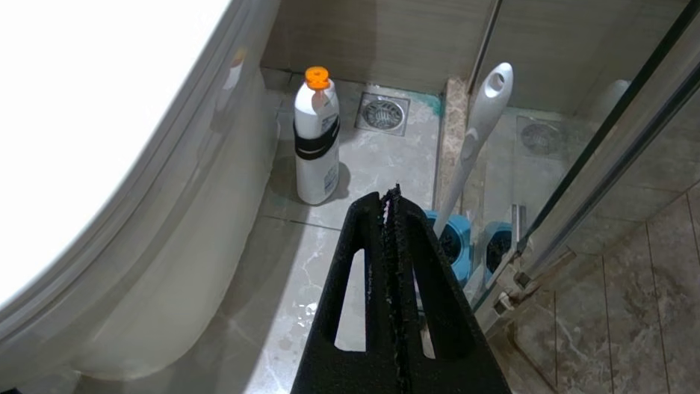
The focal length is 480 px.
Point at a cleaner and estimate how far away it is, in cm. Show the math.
Pixel: (316, 139)
Edges: (293, 136), (338, 136)
Apparent span = 338 - 293 = 45 px
True span ≈ 6.8 cm
Depth = focal length × true span / apparent span = 480 × 6.8 / 45 = 72.5 cm
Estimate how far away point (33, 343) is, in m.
0.344
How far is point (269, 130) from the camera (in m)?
0.865
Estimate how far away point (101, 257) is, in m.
0.357
